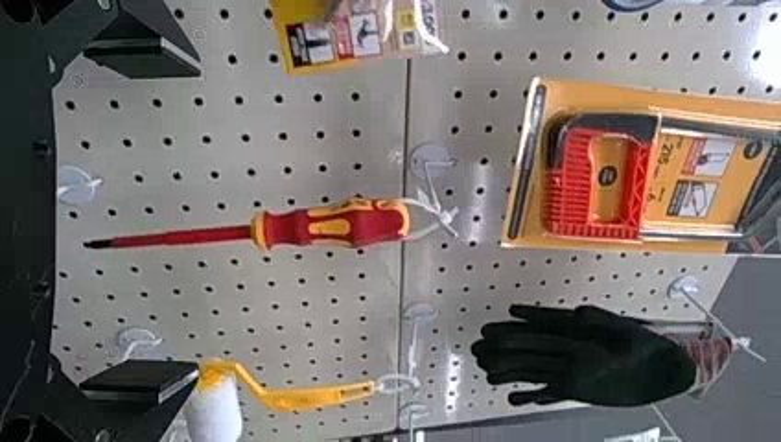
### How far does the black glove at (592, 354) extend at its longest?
Approximately 19.2 centimetres.

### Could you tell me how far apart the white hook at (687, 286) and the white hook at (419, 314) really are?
Approximately 33.0 centimetres.

